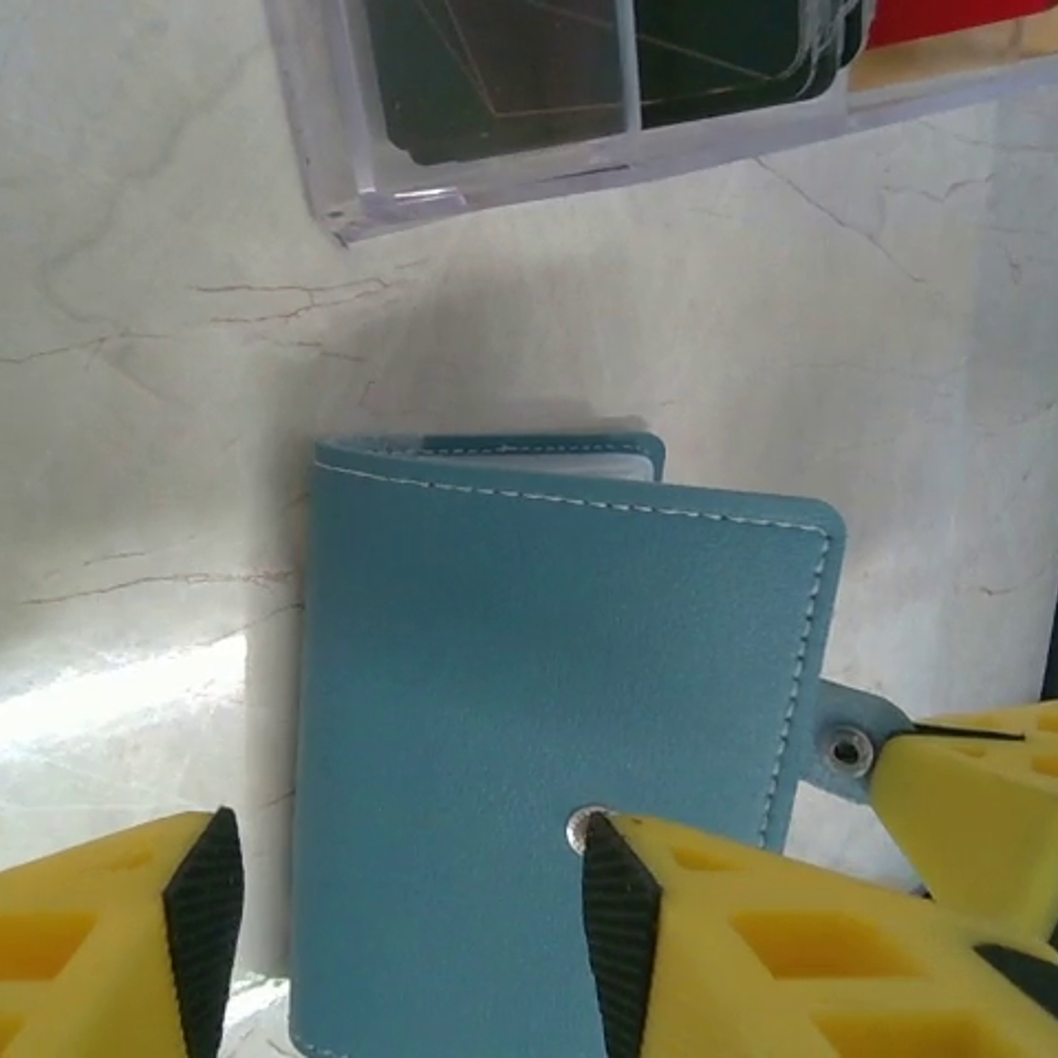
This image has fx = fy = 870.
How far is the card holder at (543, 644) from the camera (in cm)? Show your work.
Real size ≈ 7.4 cm
Opposite edges: (301, 737), (812, 759)
Size in the image = √((812 - 301)² + (759 - 737)²) = 511 px
Distance = focal length × real size / size in the image = 870 × 7.4 / 511 = 12.6 cm
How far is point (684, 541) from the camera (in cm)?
11.5
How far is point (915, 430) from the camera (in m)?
0.247
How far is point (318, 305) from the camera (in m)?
0.132
